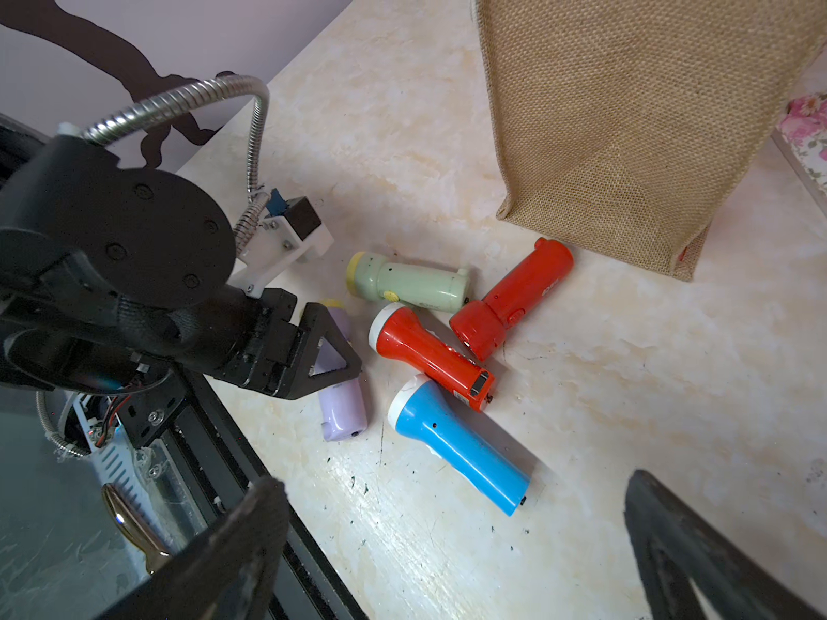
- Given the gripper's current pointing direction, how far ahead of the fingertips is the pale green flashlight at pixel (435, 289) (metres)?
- approx. 0.231 metres
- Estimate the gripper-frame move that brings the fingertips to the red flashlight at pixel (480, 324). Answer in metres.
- right by 0.019 metres; down by 0.062 metres; forward by 0.192 metres
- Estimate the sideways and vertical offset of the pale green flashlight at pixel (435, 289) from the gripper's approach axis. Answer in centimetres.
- left by 2.1 centimetres; down by 5.0 centimetres
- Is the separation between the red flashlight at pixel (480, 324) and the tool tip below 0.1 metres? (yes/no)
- no
